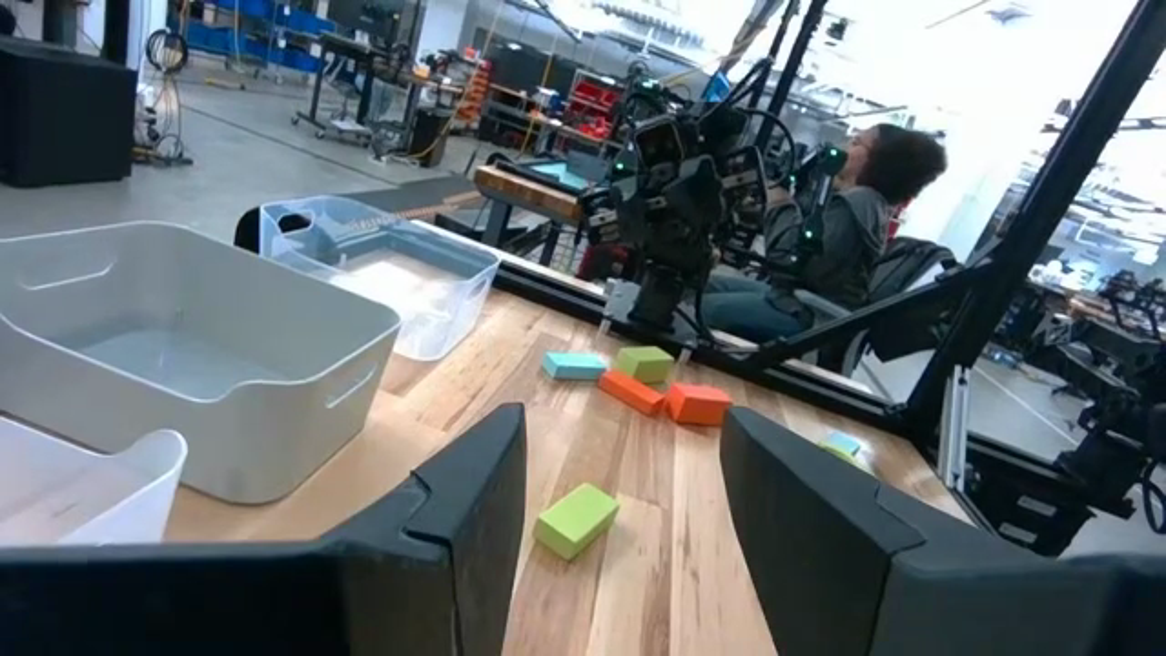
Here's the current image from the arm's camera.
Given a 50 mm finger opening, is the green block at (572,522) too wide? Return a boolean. false
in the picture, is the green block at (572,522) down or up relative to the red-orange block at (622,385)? down
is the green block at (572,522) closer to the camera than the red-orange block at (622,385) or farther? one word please closer
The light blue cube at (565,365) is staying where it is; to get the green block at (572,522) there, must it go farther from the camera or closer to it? farther
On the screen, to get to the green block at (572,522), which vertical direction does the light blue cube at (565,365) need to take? down
